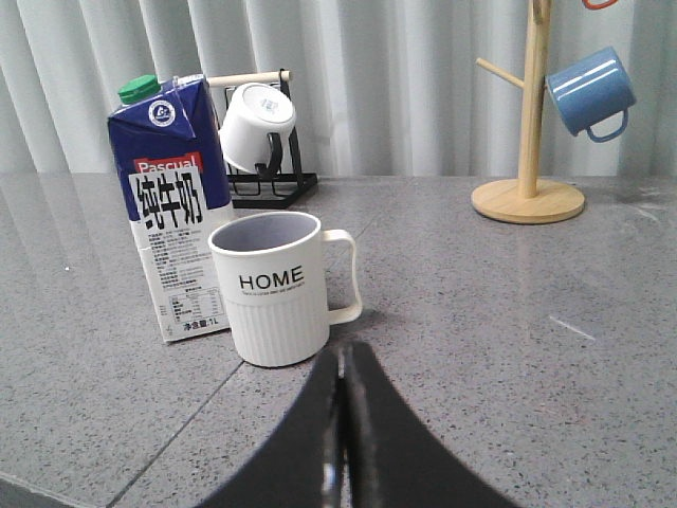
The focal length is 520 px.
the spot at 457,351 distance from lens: 38.8 centimeters
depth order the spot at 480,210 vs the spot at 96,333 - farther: the spot at 480,210
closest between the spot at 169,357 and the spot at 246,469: the spot at 246,469
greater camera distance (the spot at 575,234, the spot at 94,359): the spot at 575,234
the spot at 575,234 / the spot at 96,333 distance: 48.4 centimeters
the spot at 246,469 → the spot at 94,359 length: 41.2 centimeters
